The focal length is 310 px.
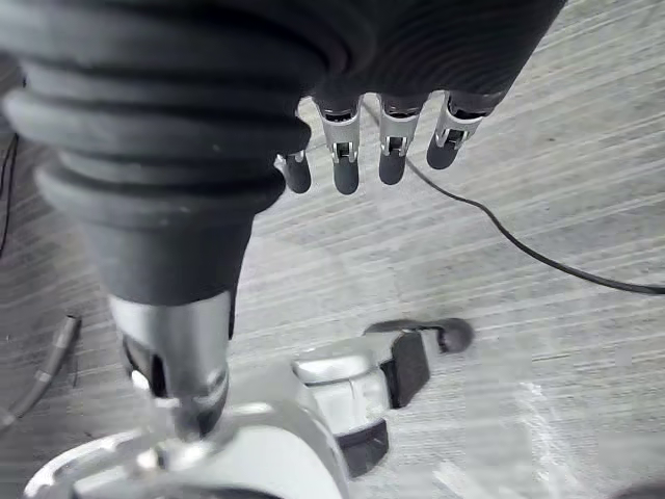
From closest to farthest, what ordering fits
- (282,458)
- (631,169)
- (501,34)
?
1. (501,34)
2. (282,458)
3. (631,169)

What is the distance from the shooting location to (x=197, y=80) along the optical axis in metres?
0.044

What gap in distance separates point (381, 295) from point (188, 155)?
1.911 feet

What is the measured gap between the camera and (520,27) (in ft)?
0.216

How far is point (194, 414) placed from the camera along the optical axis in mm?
91

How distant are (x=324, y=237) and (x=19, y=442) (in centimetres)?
120.7

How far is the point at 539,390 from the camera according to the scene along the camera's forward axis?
514mm

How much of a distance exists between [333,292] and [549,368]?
38.9 cm

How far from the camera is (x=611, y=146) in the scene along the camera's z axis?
0.501 metres

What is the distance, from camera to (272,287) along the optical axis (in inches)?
27.37

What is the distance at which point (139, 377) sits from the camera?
0.072 m

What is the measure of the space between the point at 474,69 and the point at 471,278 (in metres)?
0.535

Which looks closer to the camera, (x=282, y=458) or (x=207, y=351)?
(x=207, y=351)

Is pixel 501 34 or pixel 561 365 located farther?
pixel 561 365

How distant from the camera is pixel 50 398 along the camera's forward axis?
3.047 ft

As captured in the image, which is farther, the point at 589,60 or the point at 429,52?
the point at 589,60

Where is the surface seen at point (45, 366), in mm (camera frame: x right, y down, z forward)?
(-834, 314, 927)

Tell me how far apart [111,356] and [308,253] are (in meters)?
0.627

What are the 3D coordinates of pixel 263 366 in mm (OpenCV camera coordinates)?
(-135, 231, 690)

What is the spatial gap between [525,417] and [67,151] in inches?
25.91

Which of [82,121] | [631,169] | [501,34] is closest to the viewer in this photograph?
[82,121]

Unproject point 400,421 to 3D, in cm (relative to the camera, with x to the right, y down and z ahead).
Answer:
(14.0, 29.7, 58.1)

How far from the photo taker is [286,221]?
696 mm
